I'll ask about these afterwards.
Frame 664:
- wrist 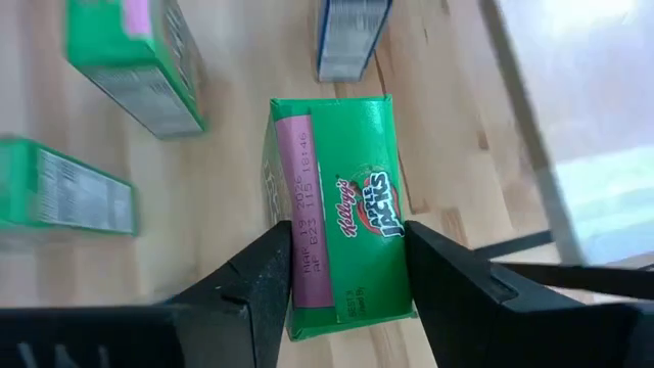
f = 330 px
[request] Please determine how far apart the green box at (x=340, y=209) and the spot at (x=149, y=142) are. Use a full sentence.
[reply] Measured point to point, the green box at (x=340, y=209) and the spot at (x=149, y=142) are 237 millimeters apart.
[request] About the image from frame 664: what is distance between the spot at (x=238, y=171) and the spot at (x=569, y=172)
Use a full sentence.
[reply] The straight-line distance between the spot at (x=238, y=171) and the spot at (x=569, y=172) is 221 millimeters.
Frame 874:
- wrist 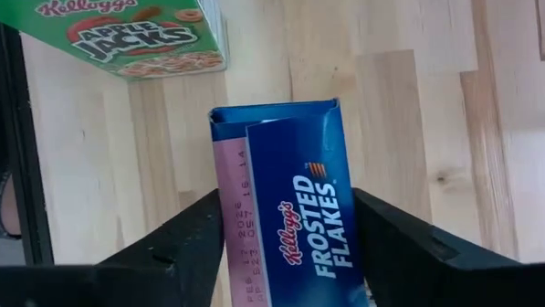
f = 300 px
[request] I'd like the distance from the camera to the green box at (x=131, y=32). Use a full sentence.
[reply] Measured from the camera, the green box at (x=131, y=32) is 134 millimeters away.
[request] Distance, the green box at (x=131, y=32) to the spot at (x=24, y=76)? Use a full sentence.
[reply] The green box at (x=131, y=32) and the spot at (x=24, y=76) sit about 140 millimeters from each other.
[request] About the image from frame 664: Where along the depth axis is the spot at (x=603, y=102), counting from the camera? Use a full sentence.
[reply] Looking through the camera, the spot at (x=603, y=102) is about 149 millimeters away.
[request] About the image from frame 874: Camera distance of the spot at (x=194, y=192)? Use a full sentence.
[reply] Measured from the camera, the spot at (x=194, y=192) is 211 millimeters away.
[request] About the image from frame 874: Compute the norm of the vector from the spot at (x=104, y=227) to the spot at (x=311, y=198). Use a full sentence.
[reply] In the real scene, the spot at (x=104, y=227) and the spot at (x=311, y=198) are separated by 187 millimeters, point to point.
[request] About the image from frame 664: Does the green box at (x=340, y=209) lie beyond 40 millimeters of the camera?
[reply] yes
